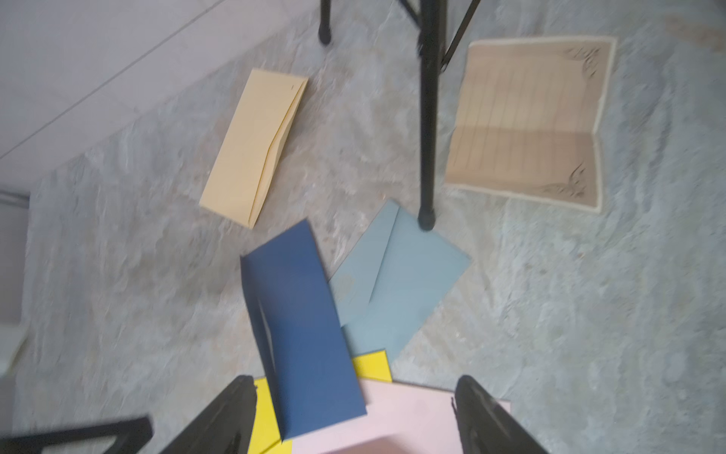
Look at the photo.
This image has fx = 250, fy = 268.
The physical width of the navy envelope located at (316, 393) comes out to 0.109 m.
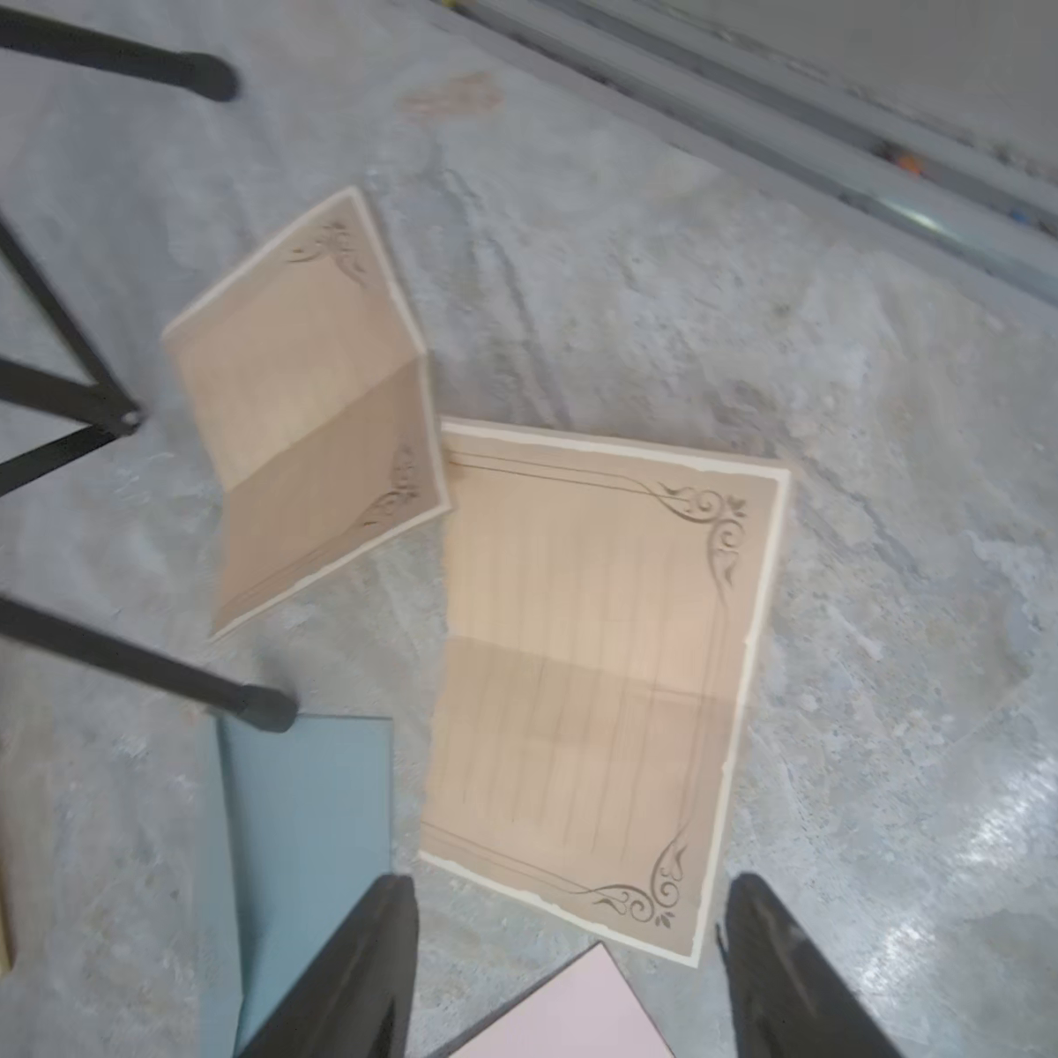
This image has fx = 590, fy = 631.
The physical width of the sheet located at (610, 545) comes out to 0.129 m.
